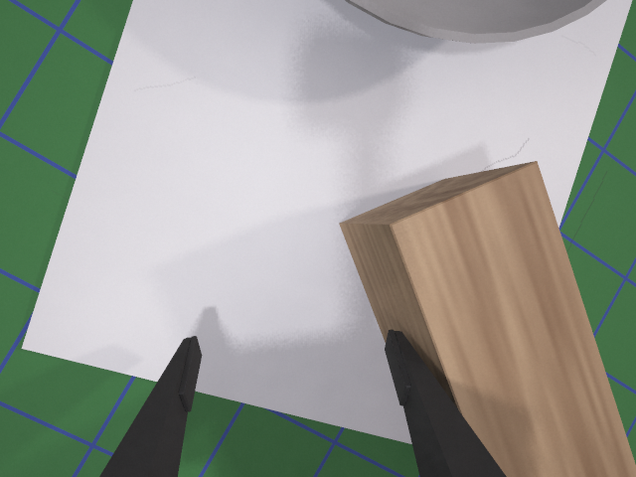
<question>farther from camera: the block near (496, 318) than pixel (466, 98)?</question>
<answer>No.</answer>
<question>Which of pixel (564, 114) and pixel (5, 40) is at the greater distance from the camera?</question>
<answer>Pixel (564, 114).</answer>
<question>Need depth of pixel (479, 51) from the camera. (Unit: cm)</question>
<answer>Approximately 16.6 cm.</answer>
